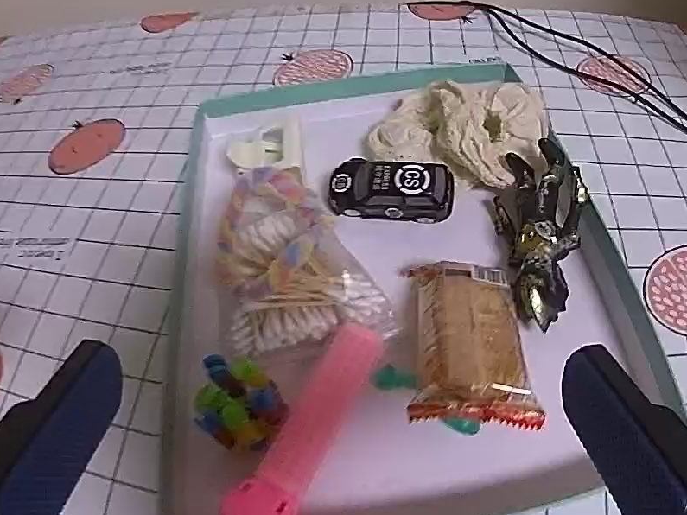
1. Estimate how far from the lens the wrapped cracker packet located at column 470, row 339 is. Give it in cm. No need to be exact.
~21 cm.
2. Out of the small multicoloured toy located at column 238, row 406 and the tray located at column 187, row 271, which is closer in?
The small multicoloured toy.
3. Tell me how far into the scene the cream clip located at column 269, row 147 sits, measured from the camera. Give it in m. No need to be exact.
~0.34 m.
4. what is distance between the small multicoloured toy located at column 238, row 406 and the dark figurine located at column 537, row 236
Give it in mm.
~167 mm.
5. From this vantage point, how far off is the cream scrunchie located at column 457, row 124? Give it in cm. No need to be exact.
~30 cm.
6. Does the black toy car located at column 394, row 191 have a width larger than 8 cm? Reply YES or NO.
NO.
